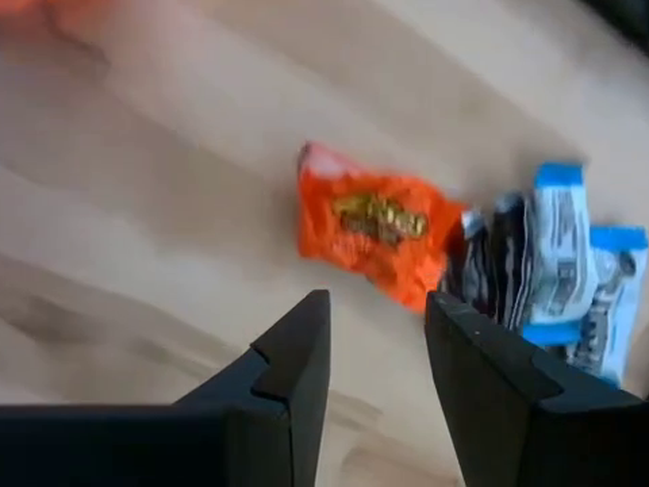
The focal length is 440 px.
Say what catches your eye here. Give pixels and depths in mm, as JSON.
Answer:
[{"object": "orange wrapped candy", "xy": [371, 232], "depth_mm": 185}]

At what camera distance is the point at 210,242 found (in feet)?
0.631

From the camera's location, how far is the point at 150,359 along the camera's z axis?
20.0 cm

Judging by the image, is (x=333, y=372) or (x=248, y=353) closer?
(x=248, y=353)

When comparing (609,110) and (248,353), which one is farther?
(609,110)

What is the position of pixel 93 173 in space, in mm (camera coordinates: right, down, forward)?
(-92, -28, 180)

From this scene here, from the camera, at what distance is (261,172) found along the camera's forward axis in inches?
7.44

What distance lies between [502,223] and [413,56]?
82 mm

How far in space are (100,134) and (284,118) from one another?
0.073 metres

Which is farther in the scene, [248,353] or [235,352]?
[235,352]

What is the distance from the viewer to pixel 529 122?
0.200 metres

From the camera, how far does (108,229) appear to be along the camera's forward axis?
0.185m

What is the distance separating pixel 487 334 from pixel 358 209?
0.362ft

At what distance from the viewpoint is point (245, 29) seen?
0.176 m

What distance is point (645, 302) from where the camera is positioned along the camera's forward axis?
0.233 meters

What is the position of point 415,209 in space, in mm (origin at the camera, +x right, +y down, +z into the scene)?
(39, -15, 187)

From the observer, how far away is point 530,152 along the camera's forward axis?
8.02 inches

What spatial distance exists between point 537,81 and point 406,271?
0.107 meters
